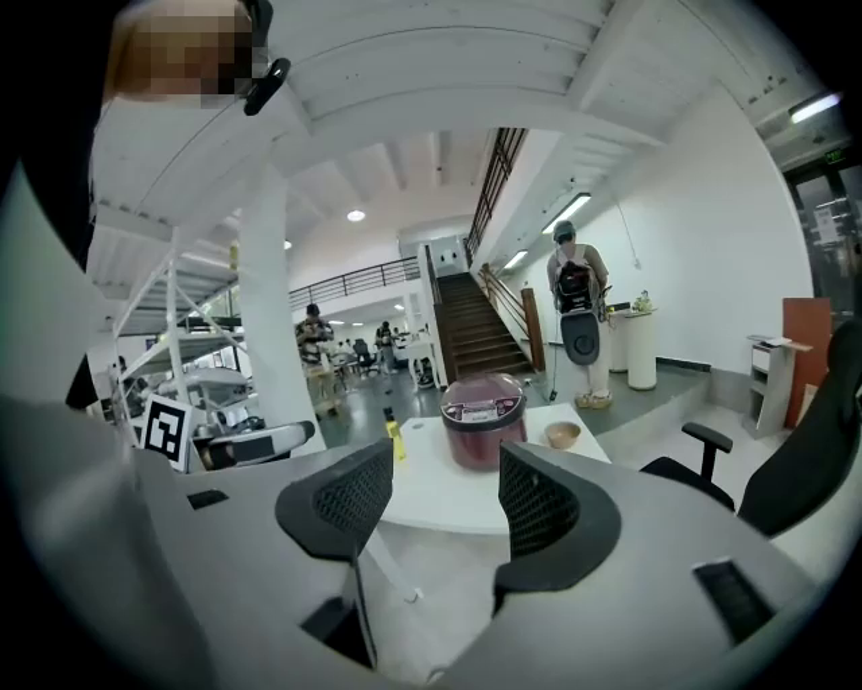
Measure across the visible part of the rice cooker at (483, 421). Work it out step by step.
Real size ~ 20.5 cm
Edges: (443, 421), (523, 421)
Size in the image = 523 - 443 = 80 px
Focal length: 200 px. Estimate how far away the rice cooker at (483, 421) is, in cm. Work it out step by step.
Distance = focal length * real size / size in the image = 200 * 20.5 / 80 = 51.2 cm
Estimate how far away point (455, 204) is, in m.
6.60
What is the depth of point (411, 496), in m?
0.48
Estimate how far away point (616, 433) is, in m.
1.10
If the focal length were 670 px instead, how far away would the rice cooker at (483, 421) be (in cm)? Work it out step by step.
Distance = focal length * real size / size in the image = 670 * 20.5 / 80 = 171.7 cm
